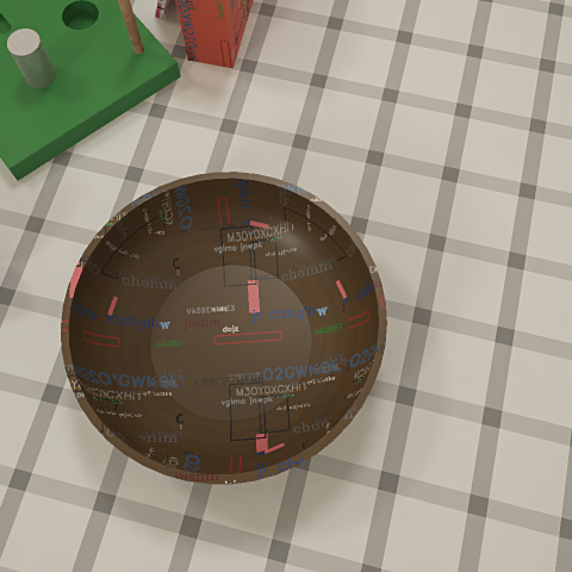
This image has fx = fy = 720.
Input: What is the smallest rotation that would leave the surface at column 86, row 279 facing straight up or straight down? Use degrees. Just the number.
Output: 84
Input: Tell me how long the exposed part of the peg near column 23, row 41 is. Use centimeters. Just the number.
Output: 3
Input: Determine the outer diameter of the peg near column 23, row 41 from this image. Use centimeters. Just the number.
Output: 2
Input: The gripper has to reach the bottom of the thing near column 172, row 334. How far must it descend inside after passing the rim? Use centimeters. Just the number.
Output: 4
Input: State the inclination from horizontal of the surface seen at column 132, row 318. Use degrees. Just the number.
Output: 31
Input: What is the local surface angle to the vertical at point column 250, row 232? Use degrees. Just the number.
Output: 53
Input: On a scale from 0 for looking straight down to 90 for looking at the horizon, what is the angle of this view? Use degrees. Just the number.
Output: 20
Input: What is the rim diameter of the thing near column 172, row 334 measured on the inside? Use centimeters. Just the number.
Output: 15
